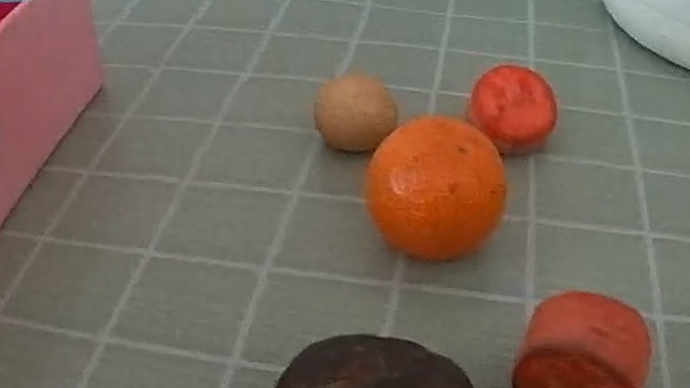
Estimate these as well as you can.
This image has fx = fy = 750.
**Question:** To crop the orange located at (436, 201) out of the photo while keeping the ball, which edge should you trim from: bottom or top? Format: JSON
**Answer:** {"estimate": "bottom"}

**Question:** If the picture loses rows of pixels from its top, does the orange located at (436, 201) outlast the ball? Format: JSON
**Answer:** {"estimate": "yes"}

